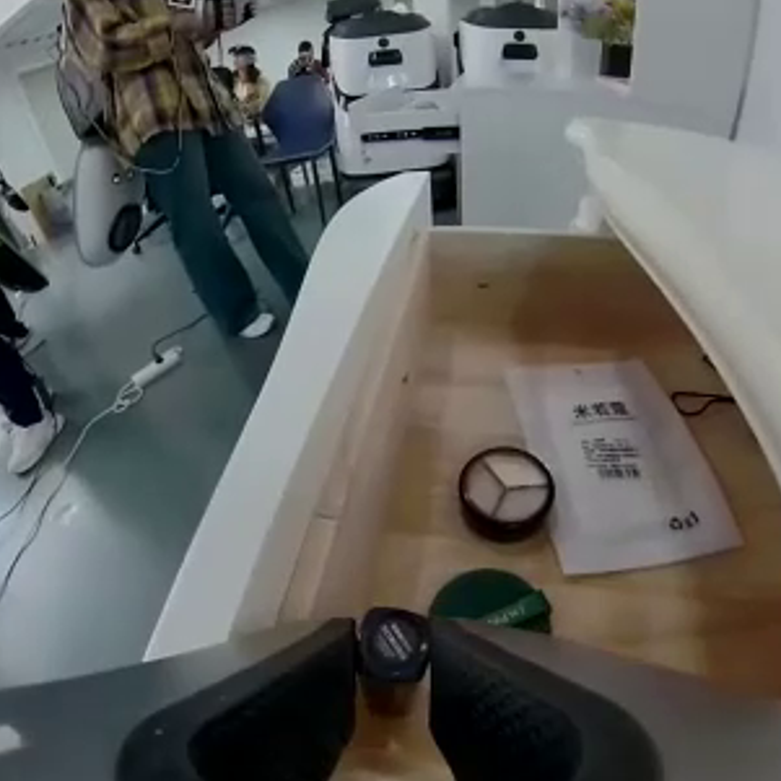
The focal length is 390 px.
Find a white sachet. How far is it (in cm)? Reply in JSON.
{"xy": [616, 463], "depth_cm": 21.2}
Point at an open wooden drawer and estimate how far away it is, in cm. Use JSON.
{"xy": [421, 400], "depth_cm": 25.8}
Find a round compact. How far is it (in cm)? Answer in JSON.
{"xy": [504, 494], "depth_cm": 19.7}
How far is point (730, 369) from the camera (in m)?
0.098
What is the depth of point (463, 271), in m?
0.276
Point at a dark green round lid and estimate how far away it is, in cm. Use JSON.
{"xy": [491, 598], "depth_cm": 16.8}
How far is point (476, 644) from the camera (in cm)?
8.2
